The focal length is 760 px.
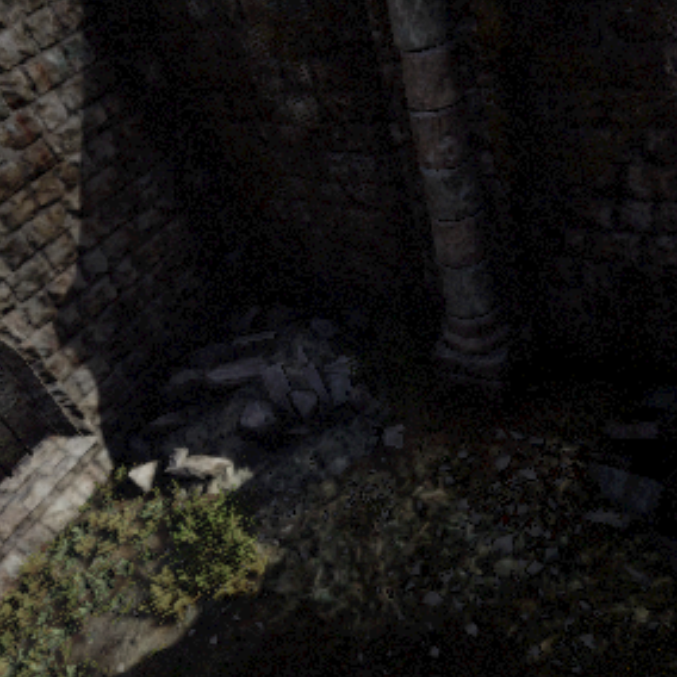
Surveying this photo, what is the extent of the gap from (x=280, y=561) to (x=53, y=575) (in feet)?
9.55

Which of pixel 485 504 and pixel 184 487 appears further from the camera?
pixel 184 487

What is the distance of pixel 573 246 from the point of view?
28.1 feet

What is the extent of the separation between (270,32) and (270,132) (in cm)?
151

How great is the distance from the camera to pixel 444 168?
8062 mm

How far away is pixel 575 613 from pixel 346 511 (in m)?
2.96

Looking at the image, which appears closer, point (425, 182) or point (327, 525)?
point (425, 182)

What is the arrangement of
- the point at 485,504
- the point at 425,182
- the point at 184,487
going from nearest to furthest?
the point at 425,182 → the point at 485,504 → the point at 184,487

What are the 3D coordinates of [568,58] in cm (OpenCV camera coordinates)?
(228, -277, 715)

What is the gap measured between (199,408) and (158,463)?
921mm

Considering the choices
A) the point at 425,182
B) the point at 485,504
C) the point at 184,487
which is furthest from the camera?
the point at 184,487

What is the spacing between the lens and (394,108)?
818 cm

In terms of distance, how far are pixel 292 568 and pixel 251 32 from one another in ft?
21.1

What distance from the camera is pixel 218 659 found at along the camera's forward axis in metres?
8.90

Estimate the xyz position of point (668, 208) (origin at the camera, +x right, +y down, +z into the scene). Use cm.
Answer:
(345, -137, 763)

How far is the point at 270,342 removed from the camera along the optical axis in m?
11.3

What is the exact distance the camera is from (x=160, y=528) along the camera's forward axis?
34.1 feet

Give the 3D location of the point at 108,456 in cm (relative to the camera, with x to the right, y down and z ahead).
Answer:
(-321, 161, 1123)

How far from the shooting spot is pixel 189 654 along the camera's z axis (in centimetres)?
904

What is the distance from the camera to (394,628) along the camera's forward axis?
8.50 metres

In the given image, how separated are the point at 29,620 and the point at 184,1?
7.83 m

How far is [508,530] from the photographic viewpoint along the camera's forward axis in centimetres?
883
